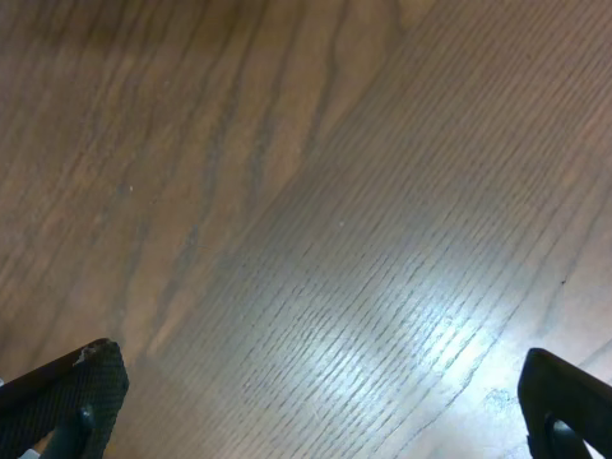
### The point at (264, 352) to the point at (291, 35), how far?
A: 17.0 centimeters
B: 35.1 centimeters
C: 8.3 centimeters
A: 17.0 centimeters

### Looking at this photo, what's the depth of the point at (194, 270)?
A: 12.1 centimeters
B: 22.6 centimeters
B: 22.6 centimeters

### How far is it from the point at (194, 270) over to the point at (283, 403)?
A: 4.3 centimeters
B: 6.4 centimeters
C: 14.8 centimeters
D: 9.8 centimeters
D: 9.8 centimeters

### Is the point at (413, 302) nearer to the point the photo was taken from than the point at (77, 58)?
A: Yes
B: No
B: No

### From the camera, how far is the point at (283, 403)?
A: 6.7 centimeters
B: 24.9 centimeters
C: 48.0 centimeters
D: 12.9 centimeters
B: 24.9 centimeters

